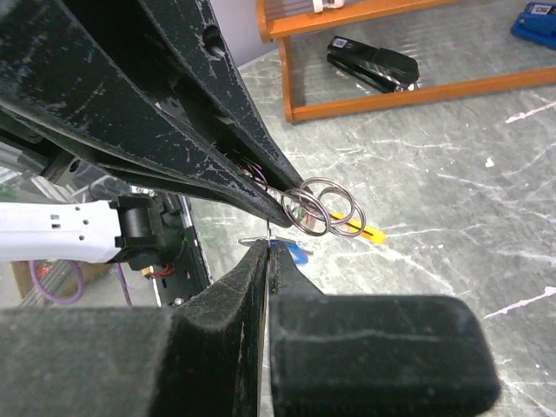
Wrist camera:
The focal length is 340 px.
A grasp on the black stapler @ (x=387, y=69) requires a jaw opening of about 2.2 inches.
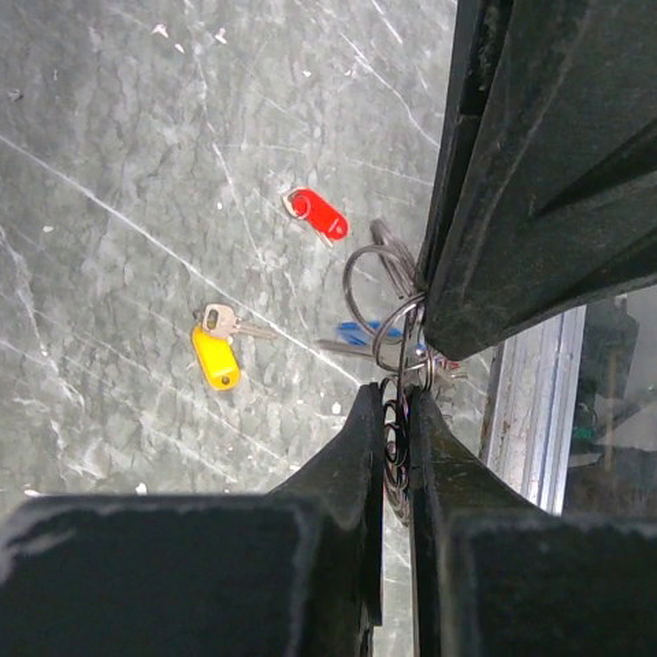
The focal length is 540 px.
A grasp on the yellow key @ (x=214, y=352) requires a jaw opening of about 0.9 inches.
